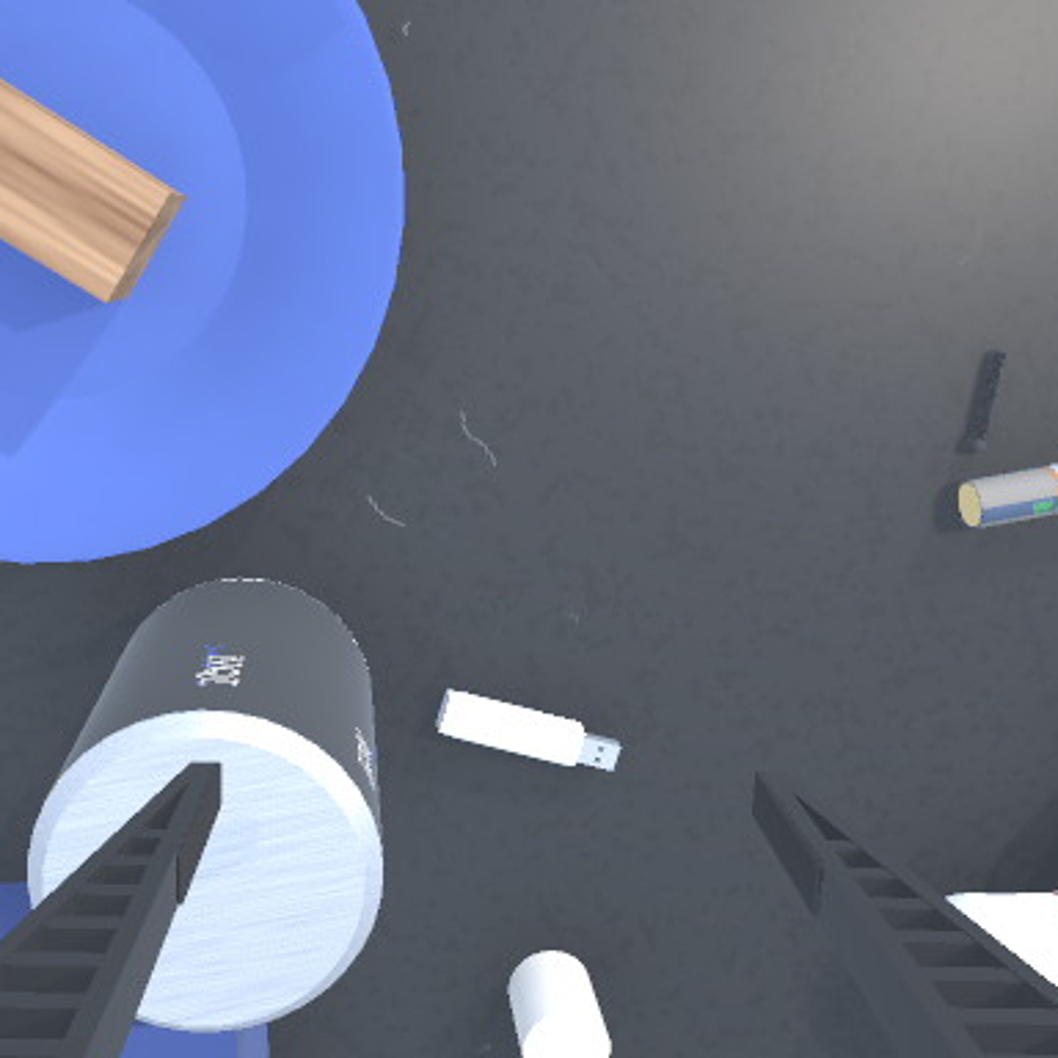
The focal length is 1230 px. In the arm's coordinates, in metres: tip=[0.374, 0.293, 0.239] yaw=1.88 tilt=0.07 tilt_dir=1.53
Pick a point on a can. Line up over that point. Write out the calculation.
Can: at (282, 797)
Where the gripper would land: (412, 508)
Offset right in the image ≈ -0.033 m
Offset up in the image ≈ -0.037 m
Image right, in the arm's axes = (cos(yaw), sin(yaw)) = (cos(1.88), sin(1.88)) = (-0.304, 0.953)
Image up, in the arm's axes = (-sin(yaw), cos(yaw)) = (-0.953, -0.304)
Move = offset right * image right + offset up * image up = -0.033 * (-0.304, 0.953) + (-0.037) * (-0.953, -0.304) = (0.045, -0.020) m
Goal = tip + move = (0.374, 0.293) + (0.045, -0.020) = (0.419, 0.273) m
Distance to move = sqrt(0.045^2 + (-0.020)^2) = 0.049 m
Already lined up (within 0.02 m)? 0.049 >= 0.02, so no
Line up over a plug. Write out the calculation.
Plug: at (524, 731)
Where the gripper would land: (412, 508)
Offset right in the image ≈ 0.033 m
Offset up in the image ≈ -0.064 m
Image right, in the arm's axes = (cos(yaw), sin(yaw)) = (cos(1.88), sin(1.88)) = (-0.304, 0.953)
Image up, in the arm's axes = (-sin(yaw), cos(yaw)) = (-0.953, -0.304)
Move = offset right * image right + offset up * image up = 0.033 * (-0.304, 0.953) + (-0.064) * (-0.953, -0.304) = (0.051, 0.051) m
Goal = tip + move = (0.374, 0.293) + (0.051, 0.051) = (0.425, 0.344) m
Distance to move = sqrt(0.051^2 + 0.051^2) = 0.072 m
Already lined up (within 0.02 m)? 0.072 >= 0.02, so no
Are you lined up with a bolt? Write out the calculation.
Bolt: at (987, 406)
Where the gripper would land: (412, 508)
Offset right in the image ≈ 0.165 m
Offset up in the image ≈ 0.032 m
Image right, in the arm's axes = (cos(yaw), sin(yaw)) = (cos(1.88), sin(1.88)) = (-0.304, 0.953)
Image up, in the arm's axes = (-sin(yaw), cos(yaw)) = (-0.953, -0.304)
Move = offset right * image right + offset up * image up = 0.165 * (-0.304, 0.953) + 0.032 * (-0.953, -0.304) = (-0.081, 0.148) m
Goal = tip + move = (0.374, 0.293) + (-0.081, 0.148) = (0.293, 0.441) m
Distance to move = sqrt((-0.081)^2 + 0.148^2) = 0.169 m
Lined up (within 0.02 m)? 0.169 >= 0.02, so no
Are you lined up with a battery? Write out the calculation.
Battery: at (1051, 489)
Where the gripper would land: (412, 508)
Offset right in the image ≈ 0.181 m
Offset up in the image ≈ 0.009 m
Image right, in the arm's axes = (cos(yaw), sin(yaw)) = (cos(1.88), sin(1.88)) = (-0.304, 0.953)
Image up, in the arm's axes = (-sin(yaw), cos(yaw)) = (-0.953, -0.304)
Move = offset right * image right + offset up * image up = 0.181 * (-0.304, 0.953) + 0.009 * (-0.953, -0.304) = (-0.064, 0.170) m
Goal = tip + move = (0.374, 0.293) + (-0.064, 0.170) = (0.310, 0.463) m
Distance to move = sqrt((-0.064)^2 + 0.170^2) = 0.182 m
Lined up (within 0.02 m)? 0.182 >= 0.02, so no
